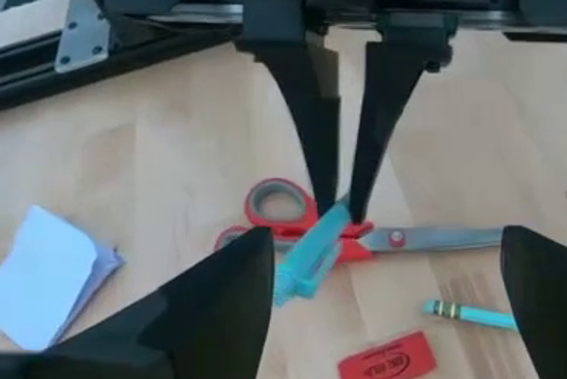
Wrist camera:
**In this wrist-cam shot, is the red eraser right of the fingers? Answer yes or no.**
yes

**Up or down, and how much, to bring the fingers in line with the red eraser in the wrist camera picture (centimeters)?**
12.9 cm down

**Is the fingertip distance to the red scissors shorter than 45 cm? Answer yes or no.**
yes

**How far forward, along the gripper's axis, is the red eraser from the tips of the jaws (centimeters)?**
about 11.0 cm

